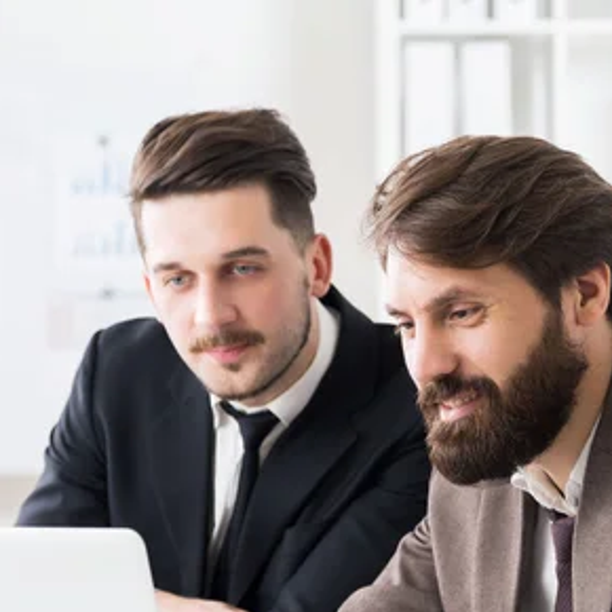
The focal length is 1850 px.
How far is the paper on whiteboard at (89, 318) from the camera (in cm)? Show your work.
Opposite edges: (46, 314), (151, 312)
Physical size ≈ 22.5 cm
Size in the image = √((151 − 46)² + (314 − 312)²) = 105 px
Depth = focal length × physical size ÷ size in the image = 1850 × 22.5 ÷ 105 = 396.4 cm
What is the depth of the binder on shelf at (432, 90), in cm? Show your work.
Opposite edges: (429, 41), (429, 147)
Physical size ≈ 21.5 cm
Size in the image = 147 − 41 = 106 px
Depth = focal length × physical size ÷ size in the image = 1850 × 21.5 ÷ 106 = 375.2 cm
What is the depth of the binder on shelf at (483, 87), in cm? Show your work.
Opposite edges: (487, 41), (487, 134)
Physical size ≈ 19.0 cm
Size in the image = 134 − 41 = 93 px
Depth = focal length × physical size ÷ size in the image = 1850 × 19.0 ÷ 93 = 378.0 cm
